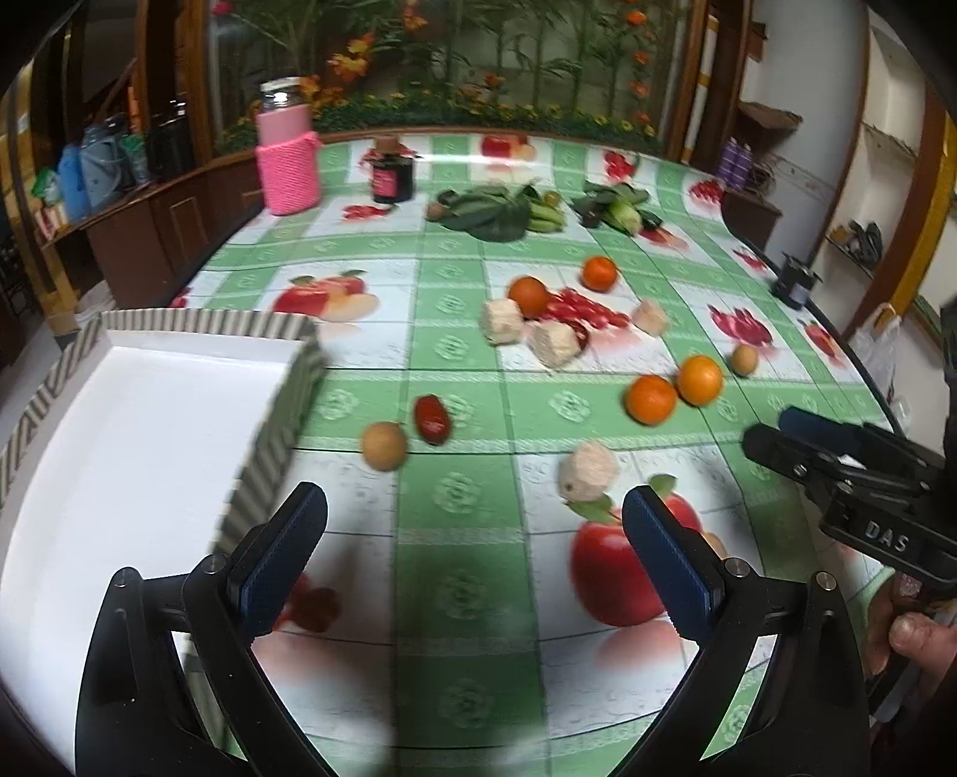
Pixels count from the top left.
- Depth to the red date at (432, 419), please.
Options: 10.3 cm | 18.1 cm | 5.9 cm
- 18.1 cm
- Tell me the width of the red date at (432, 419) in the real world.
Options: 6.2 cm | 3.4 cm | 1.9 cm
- 1.9 cm
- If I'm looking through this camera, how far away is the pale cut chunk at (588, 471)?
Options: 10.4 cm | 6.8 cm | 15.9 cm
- 15.9 cm
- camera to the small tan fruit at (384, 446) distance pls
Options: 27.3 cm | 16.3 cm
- 16.3 cm
